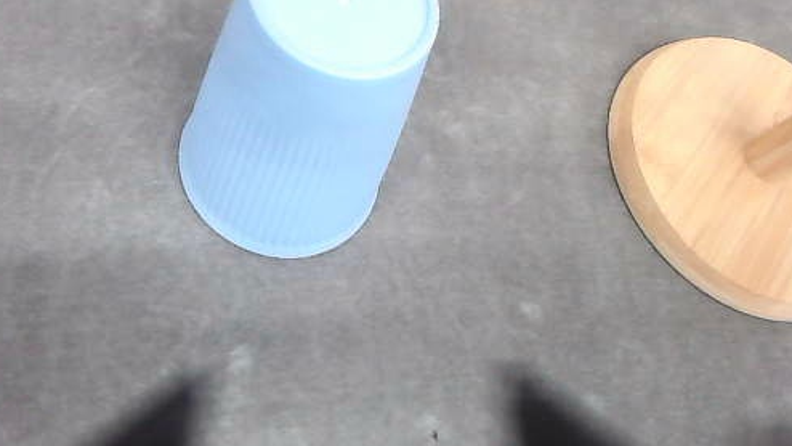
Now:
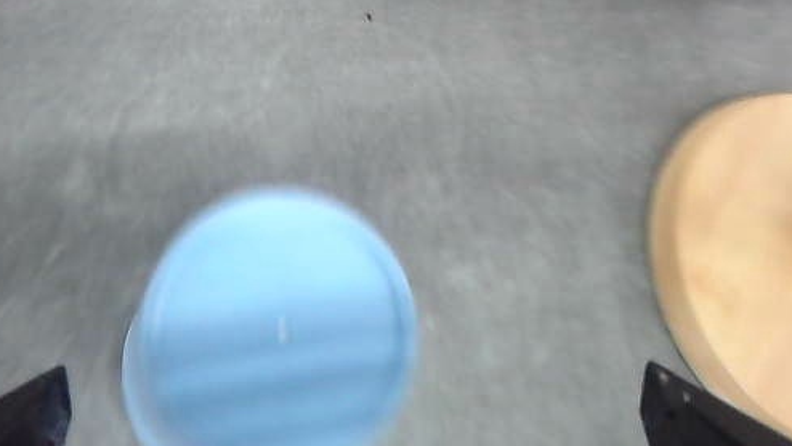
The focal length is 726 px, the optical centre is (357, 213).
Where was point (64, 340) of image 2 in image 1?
[136, 121]
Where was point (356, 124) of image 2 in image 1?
hidden
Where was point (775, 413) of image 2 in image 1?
[707, 259]
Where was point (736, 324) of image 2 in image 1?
[677, 190]
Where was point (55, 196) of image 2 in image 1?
[137, 19]
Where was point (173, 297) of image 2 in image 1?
out of view
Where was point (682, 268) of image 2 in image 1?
[634, 144]
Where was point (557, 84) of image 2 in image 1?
[540, 8]
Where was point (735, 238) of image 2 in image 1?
[678, 129]
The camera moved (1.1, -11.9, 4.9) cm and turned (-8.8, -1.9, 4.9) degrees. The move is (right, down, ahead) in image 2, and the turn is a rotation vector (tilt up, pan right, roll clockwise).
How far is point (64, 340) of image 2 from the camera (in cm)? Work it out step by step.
Match in image 1: (136, 121)
Lens distortion: small
Corrected for the turn = (136, 121) rotated by (8.8, 1.9, -4.9) degrees = (144, 25)
Parallax in y = 25 - 340 = -315 px
Pixels from centre = 25 - 213 = -188 px
Depth = (focal length * move down - pixels from centre * move ahead) / parallax = (726 * (-11.9) - (-188) * 4.9) / (-315) = (-8639.4 - (-921.2)) / (-315) = -7718.2 / (-315) = 24.5 cm
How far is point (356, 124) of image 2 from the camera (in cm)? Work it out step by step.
Match in image 1: hidden, so can't triangulate
Estimated depth: about 28.7 cm
